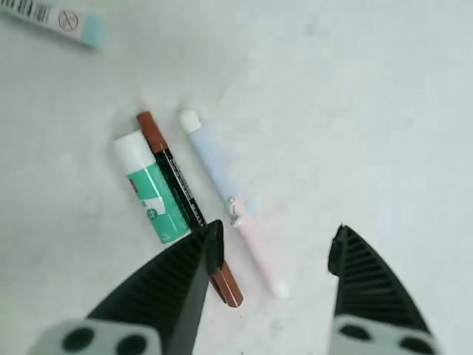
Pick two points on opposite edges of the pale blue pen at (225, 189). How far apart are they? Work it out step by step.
Physical span: about 14.2 cm
Opposite edges: (183, 111), (285, 297)
Apparent span = sqrt((285 - 183)^2 + (297 - 111)^2) = 212 px
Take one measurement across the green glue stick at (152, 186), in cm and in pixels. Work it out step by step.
Physical span: about 1.8 cm
Opposite edges: (137, 194), (165, 180)
Apparent span = sqrt((165 - 137)^2 + (194 - 180)^2) = 31 px
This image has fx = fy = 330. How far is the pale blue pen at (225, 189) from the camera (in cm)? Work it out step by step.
Depth = focal length * physical span / apparent span = 330 * 14.2 / 212 = 22.1 cm
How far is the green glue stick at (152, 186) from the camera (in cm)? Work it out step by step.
Depth = focal length * physical span / apparent span = 330 * 1.8 / 31 = 19.2 cm
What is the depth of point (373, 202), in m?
0.224
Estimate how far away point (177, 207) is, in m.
0.207
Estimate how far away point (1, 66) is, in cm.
18.9
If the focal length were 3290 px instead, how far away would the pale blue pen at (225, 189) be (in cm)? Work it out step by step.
Depth = focal length * physical span / apparent span = 3290 * 14.2 / 212 = 220.4 cm
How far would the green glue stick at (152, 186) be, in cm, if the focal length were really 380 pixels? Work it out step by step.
Depth = focal length * physical span / apparent span = 380 * 1.8 / 31 = 22.1 cm
